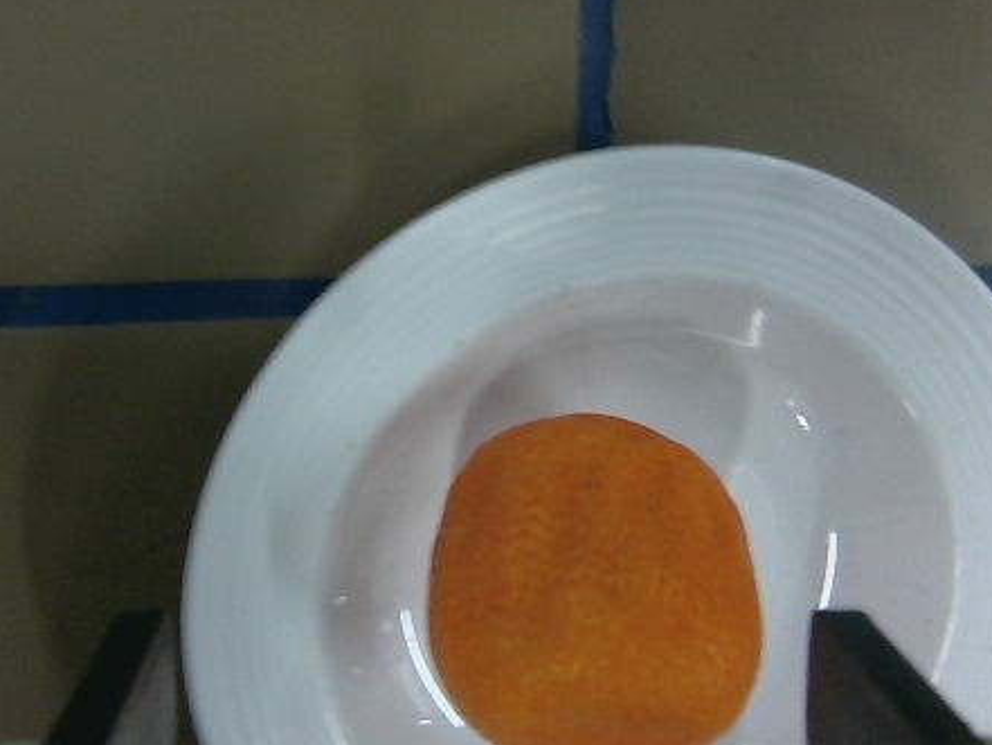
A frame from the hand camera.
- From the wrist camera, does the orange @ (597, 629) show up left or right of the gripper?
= right
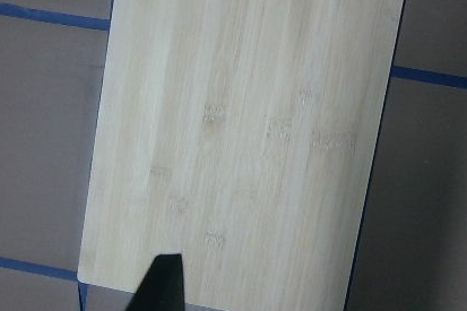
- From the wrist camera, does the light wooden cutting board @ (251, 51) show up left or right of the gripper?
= left
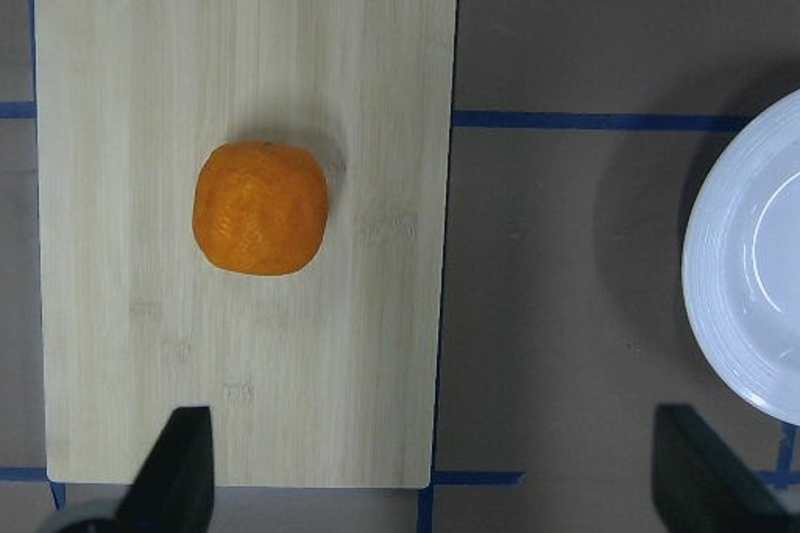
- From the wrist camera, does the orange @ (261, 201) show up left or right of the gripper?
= left
